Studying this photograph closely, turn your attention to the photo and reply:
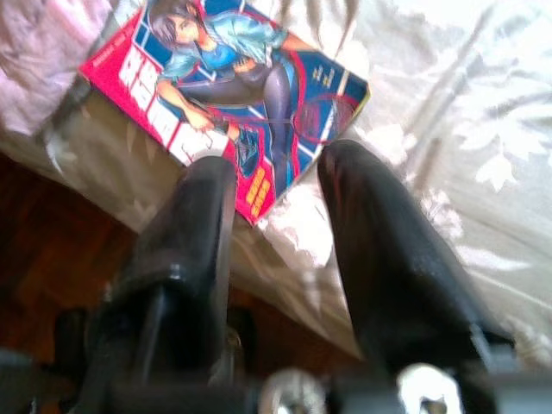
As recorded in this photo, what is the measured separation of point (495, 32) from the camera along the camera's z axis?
31.7 centimetres

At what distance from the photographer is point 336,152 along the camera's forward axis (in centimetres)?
9.3

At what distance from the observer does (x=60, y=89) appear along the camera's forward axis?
0.296 meters

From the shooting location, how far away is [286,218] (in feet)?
0.920

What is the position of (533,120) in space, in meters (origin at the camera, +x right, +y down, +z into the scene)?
(0.226, -0.073, 0.298)

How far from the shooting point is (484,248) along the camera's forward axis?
27.7 centimetres

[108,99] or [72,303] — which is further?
[72,303]

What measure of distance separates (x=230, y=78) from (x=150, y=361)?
0.888 feet

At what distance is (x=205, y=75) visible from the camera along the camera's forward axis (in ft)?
0.972

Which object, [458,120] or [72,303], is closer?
[458,120]

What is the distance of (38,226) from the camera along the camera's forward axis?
81.9cm

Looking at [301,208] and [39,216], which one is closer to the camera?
[301,208]

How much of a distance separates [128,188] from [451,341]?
11.87 inches

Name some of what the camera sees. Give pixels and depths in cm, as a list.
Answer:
- magazine (233, 85): 29.4 cm

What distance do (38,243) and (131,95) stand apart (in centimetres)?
70.3

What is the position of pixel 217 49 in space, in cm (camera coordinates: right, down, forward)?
(-4.9, -13.5, 30.1)

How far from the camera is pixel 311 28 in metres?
0.313

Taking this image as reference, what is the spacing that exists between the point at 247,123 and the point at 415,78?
0.510ft
